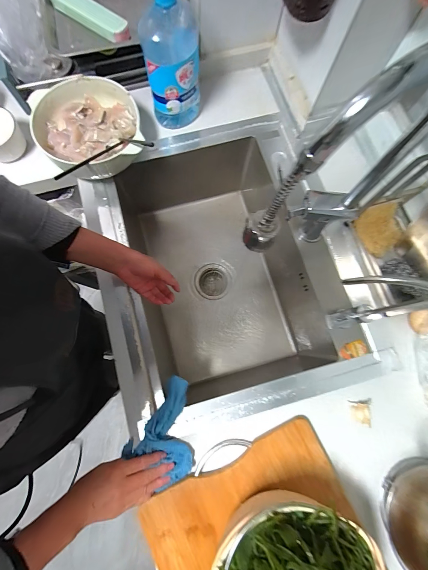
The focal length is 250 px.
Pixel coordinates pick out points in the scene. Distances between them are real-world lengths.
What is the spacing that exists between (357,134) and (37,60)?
725mm

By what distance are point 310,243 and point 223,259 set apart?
0.860 feet

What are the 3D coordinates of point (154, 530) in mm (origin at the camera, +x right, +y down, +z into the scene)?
(-101, 416, 413)

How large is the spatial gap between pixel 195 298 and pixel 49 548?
54.7 centimetres

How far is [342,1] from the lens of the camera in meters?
0.458

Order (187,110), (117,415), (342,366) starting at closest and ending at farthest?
(342,366)
(187,110)
(117,415)

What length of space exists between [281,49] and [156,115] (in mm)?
325

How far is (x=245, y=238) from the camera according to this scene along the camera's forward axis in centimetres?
38.1

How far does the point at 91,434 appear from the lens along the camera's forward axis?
3.588 ft

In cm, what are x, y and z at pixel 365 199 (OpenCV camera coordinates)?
(29.1, -16.4, 50.8)

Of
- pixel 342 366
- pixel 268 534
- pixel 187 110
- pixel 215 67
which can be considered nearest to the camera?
pixel 268 534

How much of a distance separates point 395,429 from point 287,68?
2.678 feet

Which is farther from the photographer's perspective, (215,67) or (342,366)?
(215,67)

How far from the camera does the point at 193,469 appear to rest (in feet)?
1.473

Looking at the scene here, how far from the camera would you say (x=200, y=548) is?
408mm

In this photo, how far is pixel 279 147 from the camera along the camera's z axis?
62.5cm

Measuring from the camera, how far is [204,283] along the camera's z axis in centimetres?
80.6

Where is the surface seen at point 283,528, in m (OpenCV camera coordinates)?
(0.086, 0.305, 0.311)

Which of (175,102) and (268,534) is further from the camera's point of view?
(175,102)

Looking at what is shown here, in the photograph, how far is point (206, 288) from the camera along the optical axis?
806 millimetres

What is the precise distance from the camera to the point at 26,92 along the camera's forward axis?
22.26 inches

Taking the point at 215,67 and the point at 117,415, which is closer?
the point at 215,67

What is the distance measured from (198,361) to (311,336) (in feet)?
0.974
